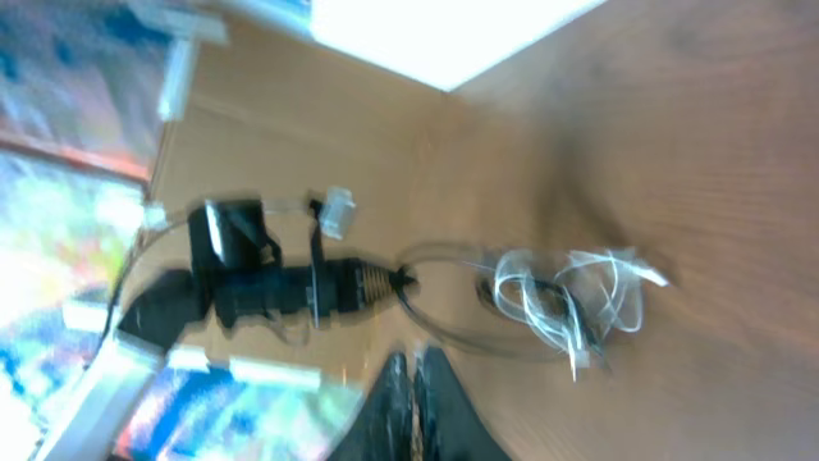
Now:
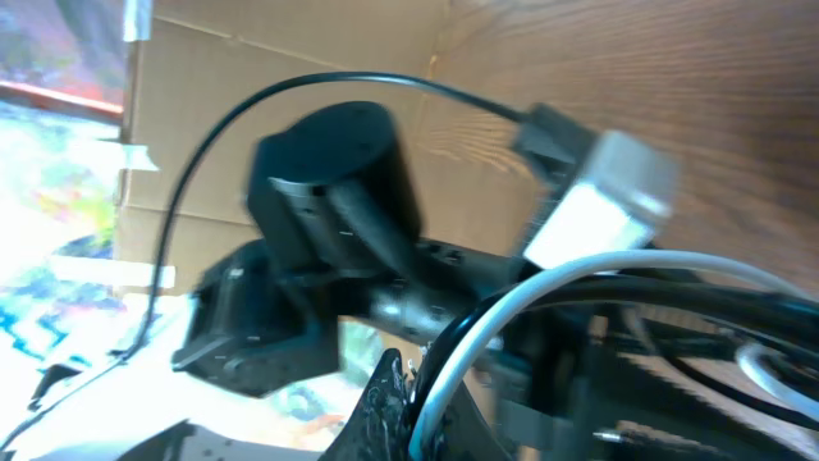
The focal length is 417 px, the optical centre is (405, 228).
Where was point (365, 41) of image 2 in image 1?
[366, 127]
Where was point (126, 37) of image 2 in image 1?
[161, 117]
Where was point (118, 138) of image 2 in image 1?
[142, 202]
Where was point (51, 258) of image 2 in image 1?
[64, 306]
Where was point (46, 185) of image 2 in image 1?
[71, 239]
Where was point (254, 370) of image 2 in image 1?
moved
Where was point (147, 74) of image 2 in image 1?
[175, 148]
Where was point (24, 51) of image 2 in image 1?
[75, 126]
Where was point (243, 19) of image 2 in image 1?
[263, 106]
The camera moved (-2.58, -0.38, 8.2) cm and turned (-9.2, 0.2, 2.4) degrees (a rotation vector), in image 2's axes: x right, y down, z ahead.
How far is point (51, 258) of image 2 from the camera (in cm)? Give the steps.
In image 1: (64, 306)
Lens distortion: small
With the camera's turn undone = (64, 306) rotated by (9.2, -0.2, -2.4) degrees = (70, 252)
Shift in x = 70 - 51 = 19 px
Pixels from centre = 70 - 405 = -335 px
Depth = (focal length * move right - pixels from centre * move ahead) / shift = (417 * (-2.58) - (-335) * 8.2) / 19 = (-1075.86 - (-2747)) / 19 = 1671.14 / 19 = 88.0 cm
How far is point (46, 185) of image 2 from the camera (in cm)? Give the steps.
In image 1: (71, 239)
Lens distortion: small
With the camera's turn undone = (71, 239) rotated by (9.2, -0.2, -2.4) degrees = (66, 186)
Shift in x = 66 - 46 = 20 px
Pixels from centre = 66 - 405 = -339 px
Depth = (focal length * move right - pixels from centre * move ahead) / shift = (417 * (-2.58) - (-339) * 8.2) / 20 = (-1075.86 - (-2779.8)) / 20 = 1703.94 / 20 = 85.2 cm
